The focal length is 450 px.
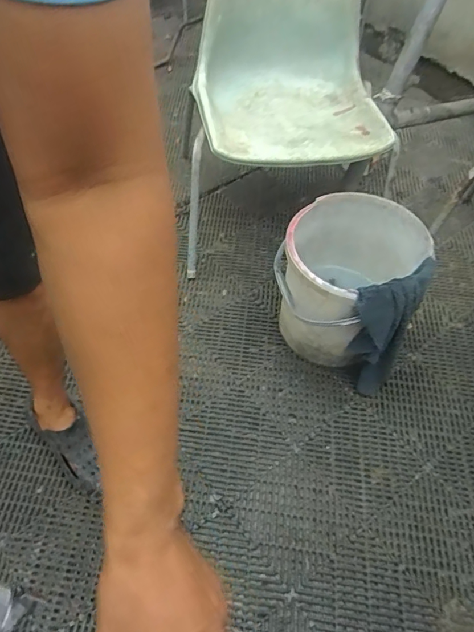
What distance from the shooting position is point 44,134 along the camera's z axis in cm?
21.8

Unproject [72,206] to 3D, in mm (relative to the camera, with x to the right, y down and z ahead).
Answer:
(-92, -61, 245)

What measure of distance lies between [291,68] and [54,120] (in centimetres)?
125.4

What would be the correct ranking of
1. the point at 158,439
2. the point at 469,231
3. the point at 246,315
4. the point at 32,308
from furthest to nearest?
the point at 469,231
the point at 246,315
the point at 32,308
the point at 158,439

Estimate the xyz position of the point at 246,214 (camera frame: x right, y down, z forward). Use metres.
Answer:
(0.026, -0.316, 1.410)

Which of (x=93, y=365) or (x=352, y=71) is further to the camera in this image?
(x=352, y=71)

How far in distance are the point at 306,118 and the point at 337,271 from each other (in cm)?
42.9

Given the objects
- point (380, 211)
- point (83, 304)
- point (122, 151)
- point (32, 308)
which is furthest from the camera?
point (380, 211)

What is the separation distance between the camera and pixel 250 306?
1.219 meters

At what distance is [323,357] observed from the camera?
3.570ft

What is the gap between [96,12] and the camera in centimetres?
19.5

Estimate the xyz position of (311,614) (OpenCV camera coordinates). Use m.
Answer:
(0.134, 0.541, 0.808)

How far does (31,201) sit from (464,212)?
59.54 inches

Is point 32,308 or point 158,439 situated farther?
point 32,308

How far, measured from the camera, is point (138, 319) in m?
0.262

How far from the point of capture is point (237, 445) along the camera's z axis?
98.7 cm

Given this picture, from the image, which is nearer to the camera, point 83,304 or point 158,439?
point 83,304

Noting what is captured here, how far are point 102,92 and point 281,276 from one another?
2.742ft

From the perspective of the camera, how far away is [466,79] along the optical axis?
186.1cm

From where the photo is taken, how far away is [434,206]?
1409 millimetres

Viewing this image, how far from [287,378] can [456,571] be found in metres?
0.496

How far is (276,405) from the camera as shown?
1050mm

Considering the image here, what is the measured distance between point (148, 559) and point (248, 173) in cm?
137.6
